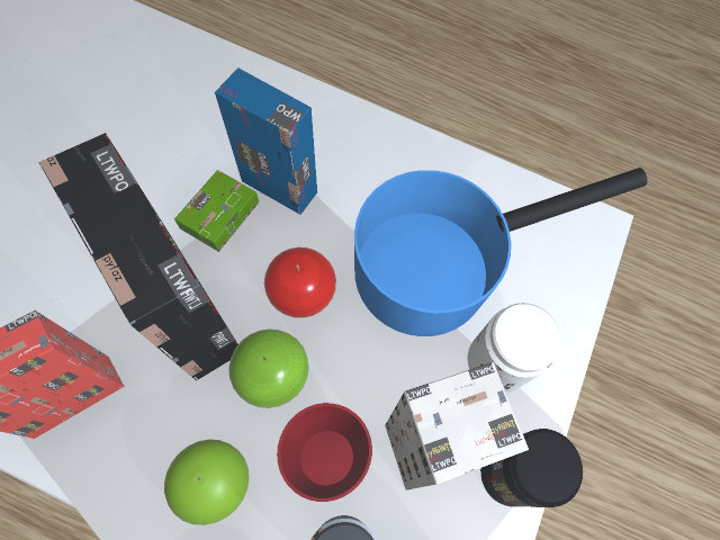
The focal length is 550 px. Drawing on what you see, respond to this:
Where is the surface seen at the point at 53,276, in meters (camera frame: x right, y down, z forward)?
(-0.348, 0.007, 0.662)

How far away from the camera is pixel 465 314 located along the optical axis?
58.8 cm

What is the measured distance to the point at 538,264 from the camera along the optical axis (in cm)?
68.7

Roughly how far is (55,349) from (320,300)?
0.803 ft

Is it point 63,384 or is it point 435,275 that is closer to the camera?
point 63,384

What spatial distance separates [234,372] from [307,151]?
24.7cm

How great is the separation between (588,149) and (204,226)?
1.467 meters

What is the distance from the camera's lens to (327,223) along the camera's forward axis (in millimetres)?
699

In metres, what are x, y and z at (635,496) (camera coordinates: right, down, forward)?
(0.691, 0.569, 1.344)

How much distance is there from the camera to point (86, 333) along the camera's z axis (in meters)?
0.636

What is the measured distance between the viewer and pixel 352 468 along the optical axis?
571mm

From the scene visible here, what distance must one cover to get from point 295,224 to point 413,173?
0.167m

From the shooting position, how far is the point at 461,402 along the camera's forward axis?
0.416m

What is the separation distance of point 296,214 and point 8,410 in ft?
1.162

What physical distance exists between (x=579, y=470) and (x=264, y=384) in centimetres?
30.3

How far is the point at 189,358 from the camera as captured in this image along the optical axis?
21.73 inches

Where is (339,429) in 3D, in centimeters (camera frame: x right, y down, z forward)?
(-2.1, 16.6, 58.4)

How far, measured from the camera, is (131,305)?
0.432m

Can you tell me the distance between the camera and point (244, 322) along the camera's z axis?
2.120 feet
